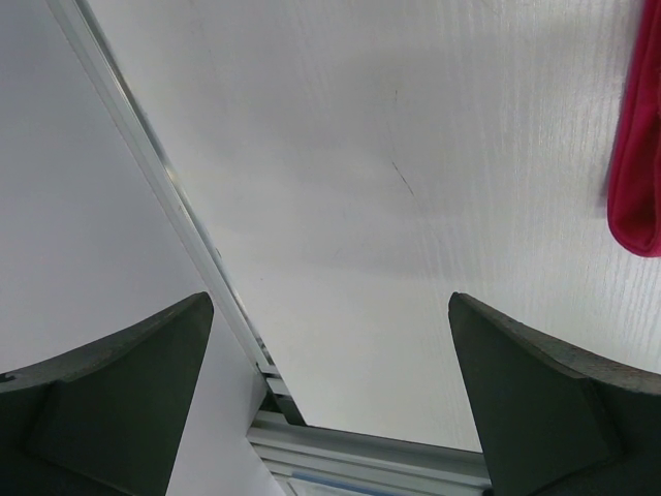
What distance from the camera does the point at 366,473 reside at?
34.4 centimetres

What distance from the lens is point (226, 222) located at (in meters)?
0.205

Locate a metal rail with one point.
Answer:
(197, 249)

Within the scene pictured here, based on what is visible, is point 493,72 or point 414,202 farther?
point 414,202

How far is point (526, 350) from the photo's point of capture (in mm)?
88

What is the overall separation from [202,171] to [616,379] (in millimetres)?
172

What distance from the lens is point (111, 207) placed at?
0.235 metres

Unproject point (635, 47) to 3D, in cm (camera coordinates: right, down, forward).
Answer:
(8.5, -5.7, 10.9)

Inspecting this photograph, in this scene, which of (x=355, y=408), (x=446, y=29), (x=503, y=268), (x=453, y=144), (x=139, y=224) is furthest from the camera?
(x=355, y=408)

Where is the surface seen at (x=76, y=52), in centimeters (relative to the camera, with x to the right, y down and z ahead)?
(-12.2, -9.7, 19.3)

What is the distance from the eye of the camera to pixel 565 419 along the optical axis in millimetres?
73

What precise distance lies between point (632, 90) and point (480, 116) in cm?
4.3

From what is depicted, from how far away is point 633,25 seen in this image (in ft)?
0.356

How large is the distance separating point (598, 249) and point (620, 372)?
9.9 cm

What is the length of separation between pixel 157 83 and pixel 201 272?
15.2 centimetres

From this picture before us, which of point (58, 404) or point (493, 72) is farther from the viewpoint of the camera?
point (493, 72)

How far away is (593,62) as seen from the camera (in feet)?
0.387

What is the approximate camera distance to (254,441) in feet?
1.233
